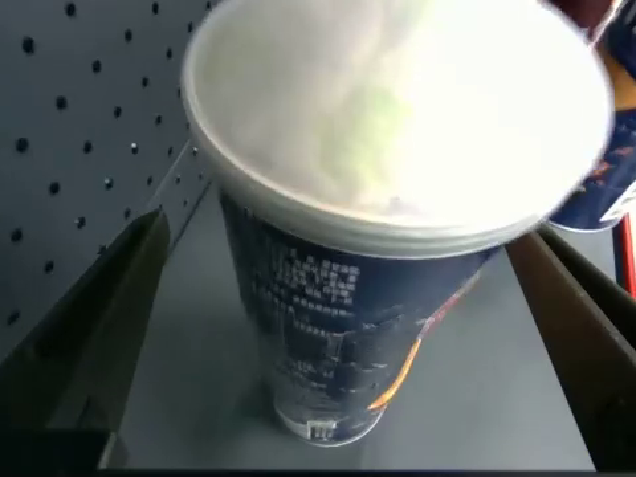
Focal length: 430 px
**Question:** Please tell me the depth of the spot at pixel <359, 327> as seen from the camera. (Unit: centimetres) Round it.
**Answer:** 9 cm

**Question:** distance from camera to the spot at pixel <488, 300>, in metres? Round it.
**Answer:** 0.26 m

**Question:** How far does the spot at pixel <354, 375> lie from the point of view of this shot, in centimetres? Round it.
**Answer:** 12 cm

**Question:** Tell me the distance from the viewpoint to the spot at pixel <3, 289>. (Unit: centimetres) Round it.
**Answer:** 16 cm

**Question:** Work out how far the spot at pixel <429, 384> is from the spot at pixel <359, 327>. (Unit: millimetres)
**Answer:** 161 mm

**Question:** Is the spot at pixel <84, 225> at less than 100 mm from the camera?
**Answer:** No

